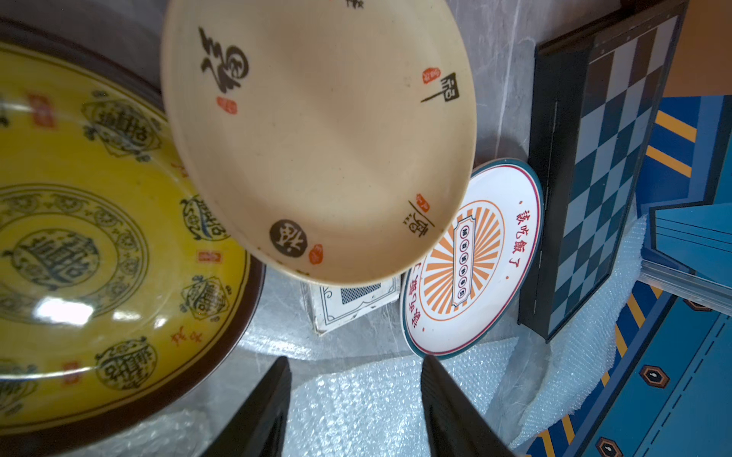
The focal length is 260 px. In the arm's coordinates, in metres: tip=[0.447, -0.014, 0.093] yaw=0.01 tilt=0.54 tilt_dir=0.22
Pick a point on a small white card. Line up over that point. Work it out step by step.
Small white card: pixel (336, 305)
Going straight down, the gripper lands at: (306, 290)
Gap right in the image ≈ 0.017 m
Gap up in the image ≈ -0.016 m
Image right, in the arm's axes = (cos(yaw), sin(yaw)) = (cos(0.01), sin(0.01)) = (1.000, 0.010)
Image up, in the arm's axes = (-sin(yaw), cos(yaw)) = (-0.010, 1.000)
Move = gap right * image right + gap up * image up = 0.017 * (1.000, 0.010) + (-0.016) * (-0.010, 1.000) = (0.017, -0.016) m
New position = tip + move = (0.447, -0.014) + (0.017, -0.016) = (0.464, -0.030) m
Length of the move = sqrt(0.017^2 + (-0.016)^2) = 0.023 m
Lined up before moving (within 0.02 m)? 0.023 >= 0.02, so no
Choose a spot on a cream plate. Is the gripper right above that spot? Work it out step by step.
Cream plate: pixel (318, 97)
Going straight down, the gripper lands at: (306, 290)
Gap right in the image ≈ 0.018 m
Gap up in the image ≈ 0.091 m
Image right, in the arm's axes = (cos(yaw), sin(yaw)) = (cos(0.01), sin(0.01)) = (1.000, 0.010)
Image up, in the arm's axes = (-sin(yaw), cos(yaw)) = (-0.010, 1.000)
Move = gap right * image right + gap up * image up = 0.018 * (1.000, 0.010) + 0.091 * (-0.010, 1.000) = (0.017, 0.091) m
New position = tip + move = (0.447, -0.014) + (0.017, 0.091) = (0.464, 0.077) m
Length of the move = sqrt(0.017^2 + 0.091^2) = 0.093 m
Lined up (within 0.02 m)? 0.093 >= 0.02, so no
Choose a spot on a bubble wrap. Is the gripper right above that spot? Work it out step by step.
Bubble wrap: pixel (357, 413)
Going straight down, the gripper lands at: (306, 290)
Gap right in the image ≈ 0.043 m
Gap up in the image ≈ -0.151 m
Image right, in the arm's axes = (cos(yaw), sin(yaw)) = (cos(0.01), sin(0.01)) = (1.000, 0.010)
Image up, in the arm's axes = (-sin(yaw), cos(yaw)) = (-0.010, 1.000)
Move = gap right * image right + gap up * image up = 0.043 * (1.000, 0.010) + (-0.151) * (-0.010, 1.000) = (0.045, -0.151) m
New position = tip + move = (0.447, -0.014) + (0.045, -0.151) = (0.492, -0.165) m
Length of the move = sqrt(0.045^2 + (-0.151)^2) = 0.158 m
Lined up (within 0.02 m)? 0.158 >= 0.02, so no
